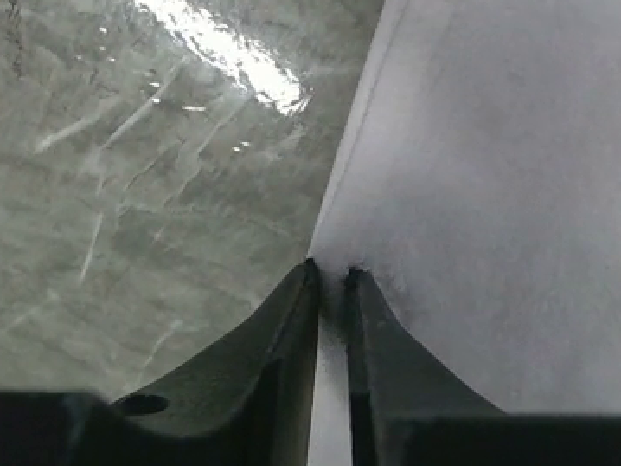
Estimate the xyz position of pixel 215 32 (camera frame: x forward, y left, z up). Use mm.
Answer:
(136, 19, 40)

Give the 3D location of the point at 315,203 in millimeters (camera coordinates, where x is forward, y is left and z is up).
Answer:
(150, -1, 7)

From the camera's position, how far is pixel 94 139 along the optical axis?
0.497 feet

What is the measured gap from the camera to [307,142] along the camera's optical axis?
14.4 cm

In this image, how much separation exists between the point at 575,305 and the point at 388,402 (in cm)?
8.6

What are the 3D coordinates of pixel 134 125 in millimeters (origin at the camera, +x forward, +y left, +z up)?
(149, 38, 23)

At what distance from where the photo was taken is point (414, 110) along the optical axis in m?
0.136

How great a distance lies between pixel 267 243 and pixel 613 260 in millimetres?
76

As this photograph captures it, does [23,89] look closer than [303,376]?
No

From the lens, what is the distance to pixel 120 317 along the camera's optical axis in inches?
6.79

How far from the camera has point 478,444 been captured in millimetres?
33

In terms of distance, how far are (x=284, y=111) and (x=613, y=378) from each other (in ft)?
0.319

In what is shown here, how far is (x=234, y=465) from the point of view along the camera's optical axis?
0.252ft

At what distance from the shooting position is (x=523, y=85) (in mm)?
130

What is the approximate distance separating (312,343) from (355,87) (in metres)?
0.052

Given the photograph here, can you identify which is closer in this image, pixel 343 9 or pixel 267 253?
pixel 343 9

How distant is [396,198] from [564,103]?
4.0 cm

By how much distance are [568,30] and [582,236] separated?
44 mm

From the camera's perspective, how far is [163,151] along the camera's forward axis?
5.91 inches

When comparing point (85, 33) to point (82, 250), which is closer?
point (85, 33)

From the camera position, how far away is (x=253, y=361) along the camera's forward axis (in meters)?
0.095
